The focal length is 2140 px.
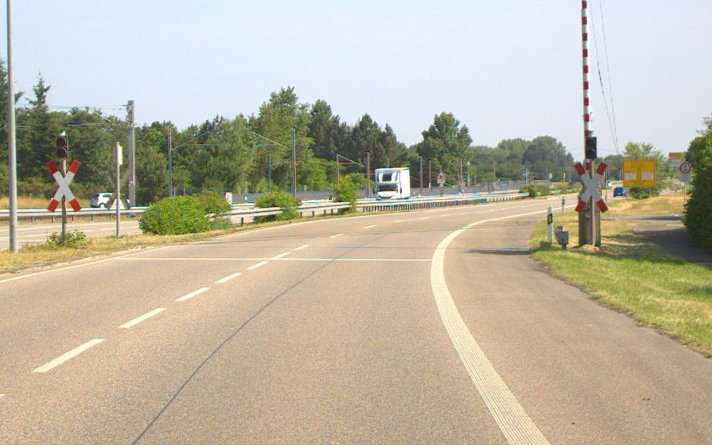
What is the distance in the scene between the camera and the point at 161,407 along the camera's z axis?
14.7 m

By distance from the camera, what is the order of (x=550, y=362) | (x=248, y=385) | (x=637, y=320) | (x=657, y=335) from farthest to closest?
1. (x=637, y=320)
2. (x=657, y=335)
3. (x=550, y=362)
4. (x=248, y=385)

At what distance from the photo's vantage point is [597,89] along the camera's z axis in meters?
53.6

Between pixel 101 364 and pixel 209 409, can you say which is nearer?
pixel 209 409

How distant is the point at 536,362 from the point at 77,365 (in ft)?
13.1

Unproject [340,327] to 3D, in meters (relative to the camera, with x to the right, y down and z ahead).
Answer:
(-0.16, 1.13, 23.21)

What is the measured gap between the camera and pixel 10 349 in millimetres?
19493

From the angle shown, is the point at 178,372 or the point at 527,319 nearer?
the point at 178,372

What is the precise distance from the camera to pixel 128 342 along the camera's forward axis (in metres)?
20.7

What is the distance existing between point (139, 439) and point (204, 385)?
3.40 metres

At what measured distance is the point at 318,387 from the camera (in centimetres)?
1631

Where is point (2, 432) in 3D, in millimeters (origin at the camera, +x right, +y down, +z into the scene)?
(-2167, 1280, 13112)

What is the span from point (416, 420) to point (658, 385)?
11.3 ft

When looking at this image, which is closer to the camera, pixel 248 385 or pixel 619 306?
pixel 248 385

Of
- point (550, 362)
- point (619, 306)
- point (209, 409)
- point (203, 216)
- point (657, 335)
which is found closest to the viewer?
point (209, 409)

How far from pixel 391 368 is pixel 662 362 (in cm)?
261

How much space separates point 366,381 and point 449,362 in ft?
6.45

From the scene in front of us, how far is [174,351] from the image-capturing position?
1973 cm

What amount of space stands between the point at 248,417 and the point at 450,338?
782 centimetres

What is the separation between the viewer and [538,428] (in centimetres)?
1366

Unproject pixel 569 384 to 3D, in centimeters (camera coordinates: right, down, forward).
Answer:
(168, 126, 1683)

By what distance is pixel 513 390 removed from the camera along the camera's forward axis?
1612 centimetres

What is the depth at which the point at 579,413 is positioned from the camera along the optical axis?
47.7ft
